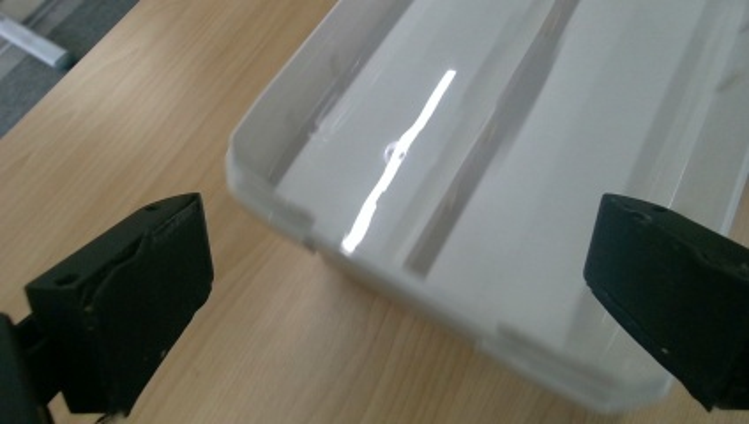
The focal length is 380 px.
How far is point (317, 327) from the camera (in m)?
0.257
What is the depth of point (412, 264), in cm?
26.7
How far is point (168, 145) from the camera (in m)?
0.323
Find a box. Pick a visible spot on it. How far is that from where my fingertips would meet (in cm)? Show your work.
Where the fingertips would meet: at (408, 219), depth ≈ 11.2 cm
Box: at (264, 186), depth ≈ 29.8 cm
Ahead = object depth − fingertip depth = 29.8 − 11.2 = 18.6 cm
Right of the fingertips ≈ -9.6 cm
Down from the fingertips ≈ -2.2 cm
Distance = √(ahead² + right² + down²) = √(18.6² + (-9.6)² + (-2.2)²) = 21.0 cm
